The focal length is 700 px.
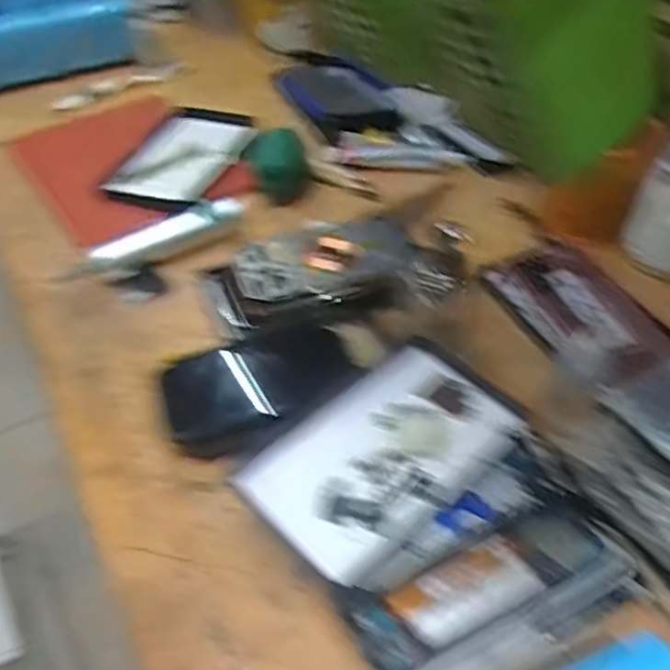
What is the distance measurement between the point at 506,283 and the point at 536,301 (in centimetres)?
3.0

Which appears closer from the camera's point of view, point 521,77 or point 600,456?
point 521,77

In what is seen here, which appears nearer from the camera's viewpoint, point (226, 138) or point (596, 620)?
point (596, 620)

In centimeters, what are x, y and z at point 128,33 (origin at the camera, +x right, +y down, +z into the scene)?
(-26.3, -38.4, 88.4)

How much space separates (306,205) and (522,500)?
37.2 cm

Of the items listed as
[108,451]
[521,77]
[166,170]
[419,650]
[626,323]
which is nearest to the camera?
[521,77]

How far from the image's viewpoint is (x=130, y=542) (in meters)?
0.45

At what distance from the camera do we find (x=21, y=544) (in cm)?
112.5

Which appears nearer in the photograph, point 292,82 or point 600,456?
point 600,456

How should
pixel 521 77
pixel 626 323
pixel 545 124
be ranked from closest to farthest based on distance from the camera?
pixel 521 77 → pixel 545 124 → pixel 626 323

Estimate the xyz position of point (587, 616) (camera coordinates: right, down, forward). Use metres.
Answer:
(0.147, 0.164, 0.410)

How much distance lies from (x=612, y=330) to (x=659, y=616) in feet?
0.70

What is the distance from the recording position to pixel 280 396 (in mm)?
603

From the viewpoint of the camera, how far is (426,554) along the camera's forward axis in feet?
1.34

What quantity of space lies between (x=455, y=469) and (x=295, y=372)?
20.5cm

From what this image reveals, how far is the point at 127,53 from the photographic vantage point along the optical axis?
2.952ft

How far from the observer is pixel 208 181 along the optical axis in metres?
0.69

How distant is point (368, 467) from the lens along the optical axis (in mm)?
445

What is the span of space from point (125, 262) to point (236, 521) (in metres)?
0.27

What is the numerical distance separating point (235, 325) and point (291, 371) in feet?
0.22

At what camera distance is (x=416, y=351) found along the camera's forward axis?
1.632 feet

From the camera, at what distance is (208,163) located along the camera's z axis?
0.70 m

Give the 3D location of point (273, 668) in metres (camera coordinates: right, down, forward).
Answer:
(-0.035, 0.192, 0.398)
